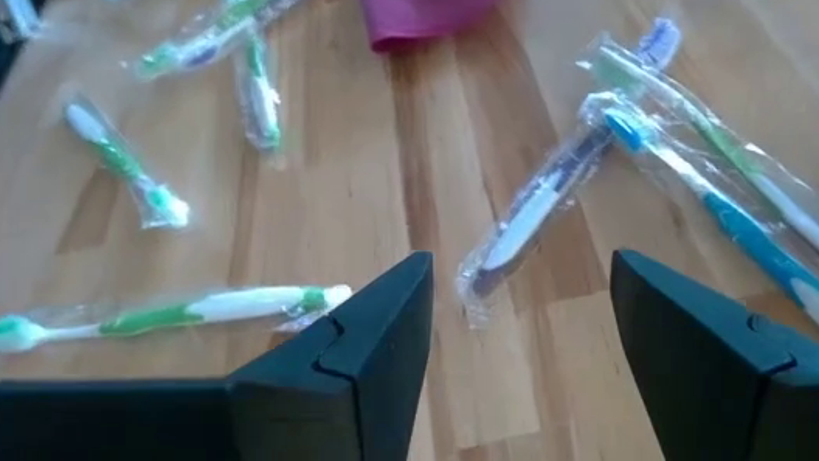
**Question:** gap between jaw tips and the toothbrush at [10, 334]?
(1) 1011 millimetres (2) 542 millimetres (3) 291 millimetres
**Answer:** 3

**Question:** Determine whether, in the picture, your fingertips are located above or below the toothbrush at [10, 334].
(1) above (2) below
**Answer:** 1

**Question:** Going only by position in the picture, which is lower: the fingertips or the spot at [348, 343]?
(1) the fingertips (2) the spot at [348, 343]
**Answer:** 2

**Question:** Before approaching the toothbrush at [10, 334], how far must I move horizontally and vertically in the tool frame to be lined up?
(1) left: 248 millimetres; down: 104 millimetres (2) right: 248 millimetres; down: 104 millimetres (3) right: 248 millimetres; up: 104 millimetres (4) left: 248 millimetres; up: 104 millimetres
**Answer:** 1

